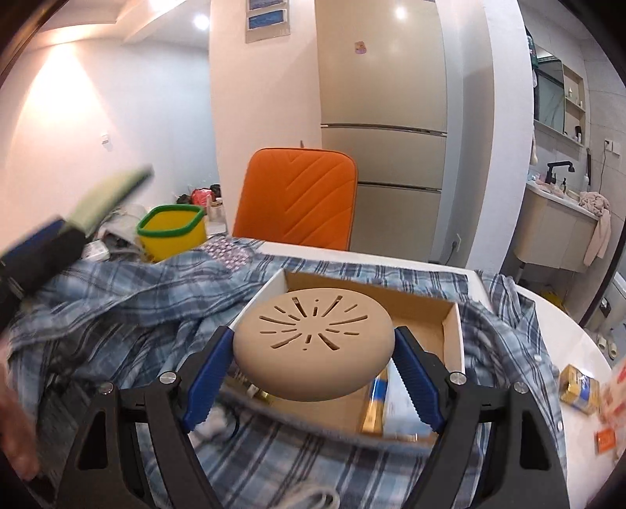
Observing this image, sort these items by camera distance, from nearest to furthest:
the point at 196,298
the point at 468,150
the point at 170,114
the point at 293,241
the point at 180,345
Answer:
the point at 180,345, the point at 196,298, the point at 293,241, the point at 468,150, the point at 170,114

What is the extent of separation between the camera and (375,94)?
73.9 cm

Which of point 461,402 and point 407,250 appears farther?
point 407,250

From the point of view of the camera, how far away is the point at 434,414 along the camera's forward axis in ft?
0.199

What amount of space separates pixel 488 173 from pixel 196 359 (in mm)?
1207

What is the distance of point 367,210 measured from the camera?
1021 millimetres

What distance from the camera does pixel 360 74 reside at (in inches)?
27.74

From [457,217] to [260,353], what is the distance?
1.515 meters

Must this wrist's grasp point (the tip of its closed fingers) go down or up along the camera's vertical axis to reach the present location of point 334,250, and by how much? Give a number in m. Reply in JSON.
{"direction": "up", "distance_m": 0.062}

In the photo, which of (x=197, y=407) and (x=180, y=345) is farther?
(x=180, y=345)

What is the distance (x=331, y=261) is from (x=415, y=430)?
0.314 m

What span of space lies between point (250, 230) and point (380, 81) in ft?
2.460

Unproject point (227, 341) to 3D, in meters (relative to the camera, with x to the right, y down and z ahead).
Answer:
(-0.039, 0.035, 0.100)

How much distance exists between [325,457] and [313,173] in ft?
1.573

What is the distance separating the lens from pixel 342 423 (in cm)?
18.7

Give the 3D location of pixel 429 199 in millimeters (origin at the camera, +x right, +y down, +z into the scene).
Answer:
(494, -273, 909)

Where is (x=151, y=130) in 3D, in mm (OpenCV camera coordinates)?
(-1854, -1538, 1973)

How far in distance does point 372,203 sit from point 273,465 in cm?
99.1

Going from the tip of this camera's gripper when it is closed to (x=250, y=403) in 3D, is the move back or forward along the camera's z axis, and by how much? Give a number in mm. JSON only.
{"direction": "forward", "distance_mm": 59}

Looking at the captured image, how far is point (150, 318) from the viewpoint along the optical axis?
0.801 ft

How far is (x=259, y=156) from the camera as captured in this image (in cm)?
57.2

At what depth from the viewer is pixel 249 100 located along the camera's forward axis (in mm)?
1293

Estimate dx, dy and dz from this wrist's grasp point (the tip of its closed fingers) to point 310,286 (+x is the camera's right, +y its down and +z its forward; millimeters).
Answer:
(-5, -7, 198)

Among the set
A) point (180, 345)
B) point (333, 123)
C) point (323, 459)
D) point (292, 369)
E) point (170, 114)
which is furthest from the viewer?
point (170, 114)

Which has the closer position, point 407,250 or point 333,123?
point 333,123

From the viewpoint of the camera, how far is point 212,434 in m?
0.165

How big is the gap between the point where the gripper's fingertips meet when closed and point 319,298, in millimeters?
19
